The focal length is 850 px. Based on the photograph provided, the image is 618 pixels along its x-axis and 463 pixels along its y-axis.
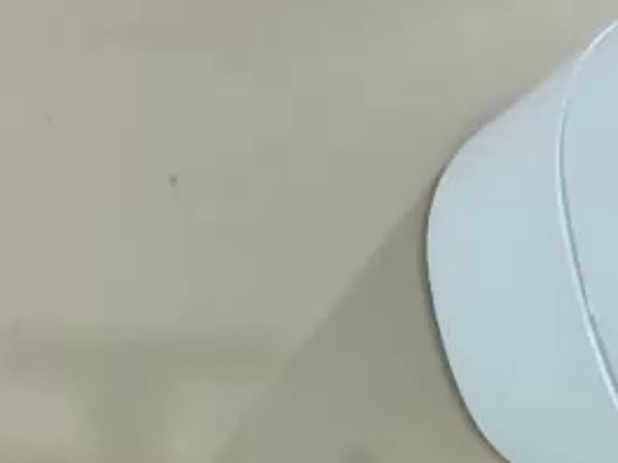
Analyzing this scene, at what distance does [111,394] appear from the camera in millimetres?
241

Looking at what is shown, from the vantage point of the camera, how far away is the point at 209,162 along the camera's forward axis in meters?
0.262

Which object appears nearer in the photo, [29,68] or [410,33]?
[29,68]

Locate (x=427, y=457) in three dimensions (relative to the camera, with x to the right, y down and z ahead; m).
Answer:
(0.037, 0.070, 0.258)

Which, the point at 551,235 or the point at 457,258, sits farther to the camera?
the point at 457,258

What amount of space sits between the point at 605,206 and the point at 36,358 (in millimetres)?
162

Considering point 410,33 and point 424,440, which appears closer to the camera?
point 424,440

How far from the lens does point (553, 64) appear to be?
0.298m

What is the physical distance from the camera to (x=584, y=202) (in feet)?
0.589

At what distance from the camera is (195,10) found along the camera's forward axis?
10.68 inches

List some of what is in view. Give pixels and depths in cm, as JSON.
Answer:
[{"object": "white bin", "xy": [609, 295], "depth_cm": 17.2}]

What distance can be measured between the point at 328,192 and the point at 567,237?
0.098 m

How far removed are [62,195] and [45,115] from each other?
0.026 m

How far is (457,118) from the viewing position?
0.284 meters

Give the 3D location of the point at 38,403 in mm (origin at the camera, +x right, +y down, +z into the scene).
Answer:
(-79, 49, 236)

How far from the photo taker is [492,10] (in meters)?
0.296

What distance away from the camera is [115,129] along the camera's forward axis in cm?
25.8

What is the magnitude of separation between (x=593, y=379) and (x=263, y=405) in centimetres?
10.3
